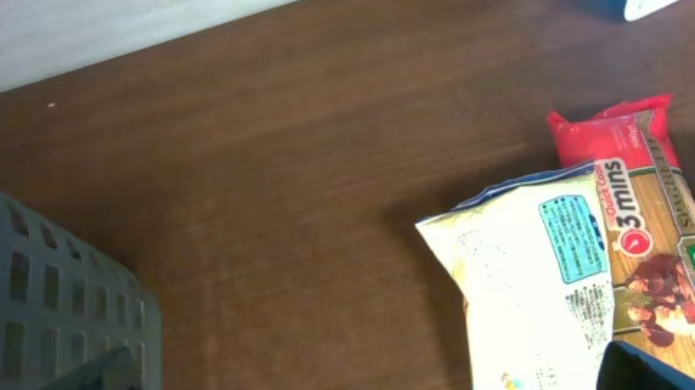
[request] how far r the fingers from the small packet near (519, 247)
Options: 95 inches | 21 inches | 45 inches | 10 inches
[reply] 10 inches
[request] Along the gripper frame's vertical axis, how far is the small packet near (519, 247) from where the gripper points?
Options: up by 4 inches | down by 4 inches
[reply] down by 4 inches
